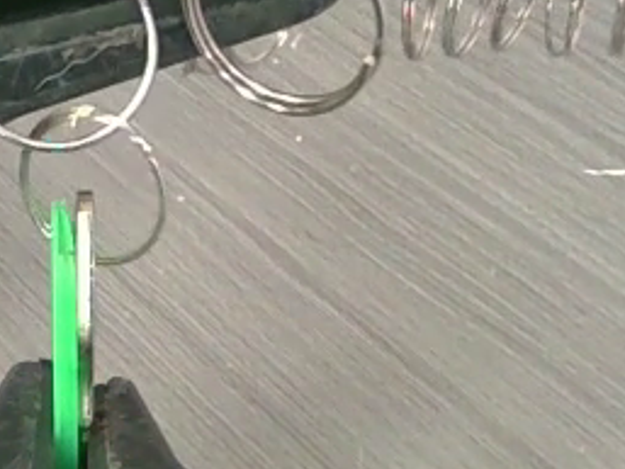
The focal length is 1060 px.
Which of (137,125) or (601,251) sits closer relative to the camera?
(601,251)

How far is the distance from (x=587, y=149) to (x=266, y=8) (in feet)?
1.58

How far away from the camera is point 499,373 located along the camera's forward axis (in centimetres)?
52.8

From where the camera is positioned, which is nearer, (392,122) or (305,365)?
(305,365)

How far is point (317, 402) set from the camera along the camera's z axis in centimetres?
52.8

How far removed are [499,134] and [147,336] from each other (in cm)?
21.5

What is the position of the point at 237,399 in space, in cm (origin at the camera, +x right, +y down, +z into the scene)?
(-3.9, 8.4, 53.2)

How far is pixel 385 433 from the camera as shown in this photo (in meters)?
0.52

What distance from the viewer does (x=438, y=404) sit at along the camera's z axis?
523 millimetres

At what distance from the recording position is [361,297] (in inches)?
21.75

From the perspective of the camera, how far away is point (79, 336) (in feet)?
0.37

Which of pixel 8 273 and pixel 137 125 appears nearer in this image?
pixel 8 273

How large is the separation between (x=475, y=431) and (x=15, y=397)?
41.1 centimetres

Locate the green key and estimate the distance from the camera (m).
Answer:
[64, 319], 0.113 m

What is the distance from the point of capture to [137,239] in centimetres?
58.2

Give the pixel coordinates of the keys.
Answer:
[565,6]

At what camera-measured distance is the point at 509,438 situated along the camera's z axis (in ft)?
1.68

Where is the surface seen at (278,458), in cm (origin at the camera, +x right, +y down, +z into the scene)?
(-1.8, 10.9, 51.6)

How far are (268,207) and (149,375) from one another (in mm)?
114
